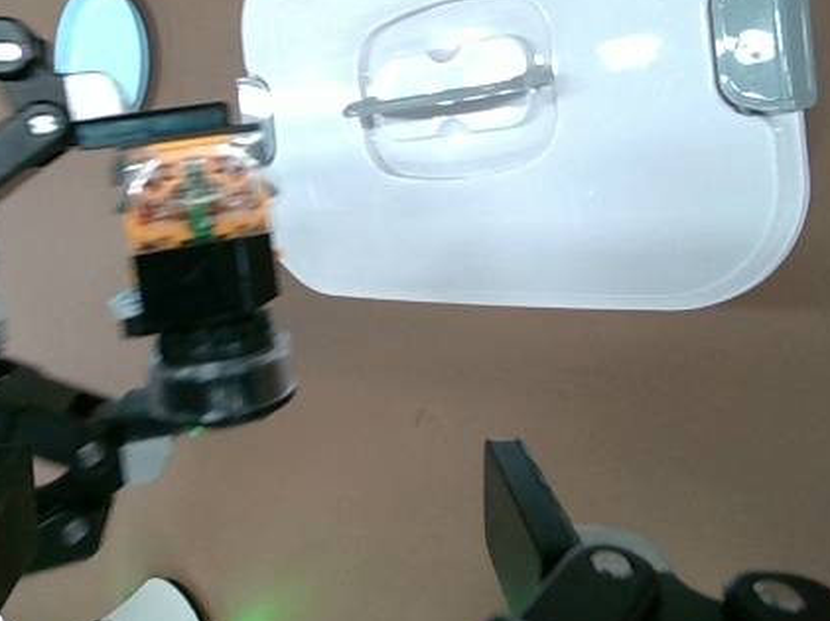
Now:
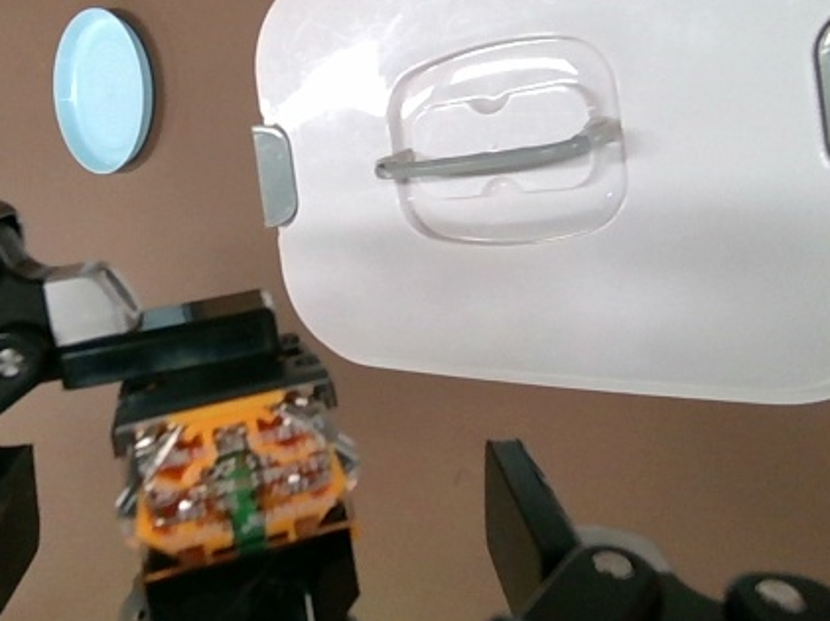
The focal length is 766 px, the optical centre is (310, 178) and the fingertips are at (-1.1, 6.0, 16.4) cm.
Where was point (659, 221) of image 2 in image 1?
[582, 154]
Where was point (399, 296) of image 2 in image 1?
[361, 229]
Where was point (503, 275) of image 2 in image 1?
[451, 205]
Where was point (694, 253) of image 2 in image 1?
[609, 179]
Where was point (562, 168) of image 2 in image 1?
[504, 109]
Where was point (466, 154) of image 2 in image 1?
[420, 95]
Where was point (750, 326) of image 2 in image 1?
[652, 241]
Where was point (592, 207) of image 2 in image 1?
[527, 144]
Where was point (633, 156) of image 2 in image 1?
[562, 97]
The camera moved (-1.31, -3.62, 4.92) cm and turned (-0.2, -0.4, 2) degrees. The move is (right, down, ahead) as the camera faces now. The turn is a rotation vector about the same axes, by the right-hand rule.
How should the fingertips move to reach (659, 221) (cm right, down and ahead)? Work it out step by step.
Match in image 1: (582, 154)
Lens distortion: small
Without the rotation = (582, 154) rotated by (0.2, 0.4, -2) degrees = (587, 142)
Parallax in y = 142 - 221 = -79 px
Pixels from centre = 142 - 178 = -36 px
Depth = (focal length · move down - pixels from centre · move ahead) / parallax = (766 · (-3.62) - (-36) · 4.92) / (-79) = (-2772.92 - (-177.12)) / (-79) = -2595.8 / (-79) = 32.9 cm
Right of the camera ≈ 15.1 cm
Down from the camera ≈ 1.9 cm
From the fingertips = (right, down, depth) - fingertips = (15.1, 1.9, 32.9) - (-1.1, 6.0, 16.4) = (16.2, -4.1, 16.5) cm
Would the fingertips close on that exact spot? no
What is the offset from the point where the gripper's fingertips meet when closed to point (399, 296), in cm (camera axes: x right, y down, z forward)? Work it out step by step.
Match in image 1: (361, 229)
Lens distortion: small
Without the rotation = (361, 229) rotated by (0.2, 0.4, -2) degrees = (368, 224)
Parallax in y = 224 - 296 = -72 px
Pixels from centre = 224 - 178 = 46 px
Depth = (focal length · move down - pixels from centre · move ahead) / parallax = (766 · (-3.62) - 46 · 4.92) / (-72) = (-2772.92 - 226.32) / (-72) = -2999.24 / (-72) = 41.7 cm
Right of the camera = (x - centre x) · depth / focal length = (399 - 310) · 41.7 / 766 = 4.8 cm
Down from the camera = (y - centre y) · depth / focal length = (296 - 178) · 41.7 / 766 = 6.4 cm
From the fingertips = (right, down, depth) - fingertips = (4.8, 6.4, 41.7) - (-1.1, 6.0, 16.4) = (5.9, 0.4, 25.3) cm
Would the fingertips close on that exact spot? no
